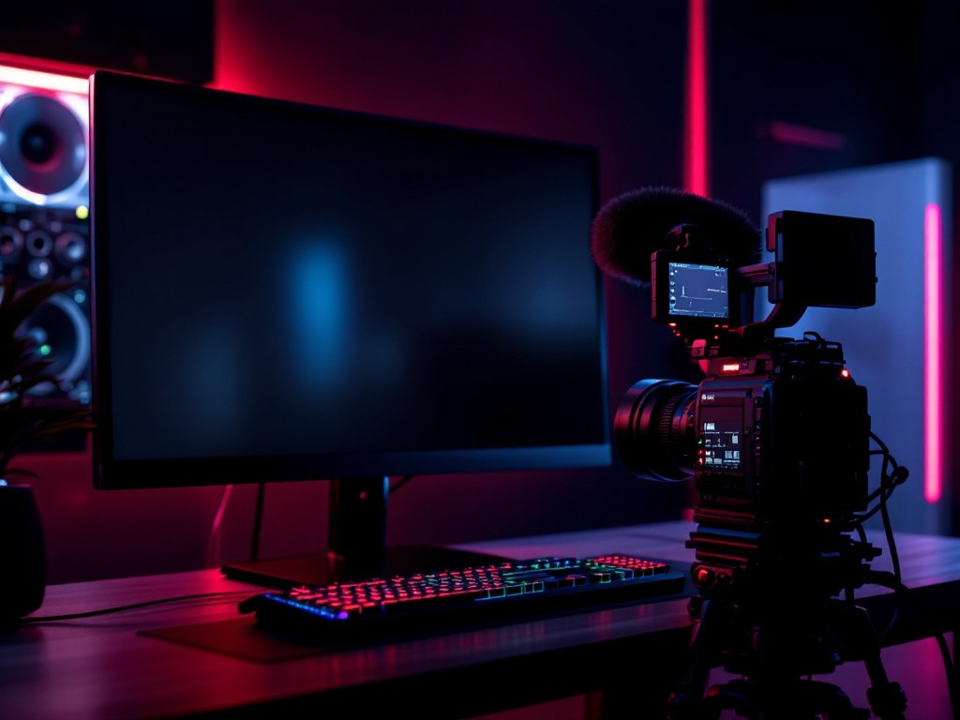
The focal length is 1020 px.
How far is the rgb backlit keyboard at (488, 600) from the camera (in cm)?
90.9
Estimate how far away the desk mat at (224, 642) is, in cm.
82.0
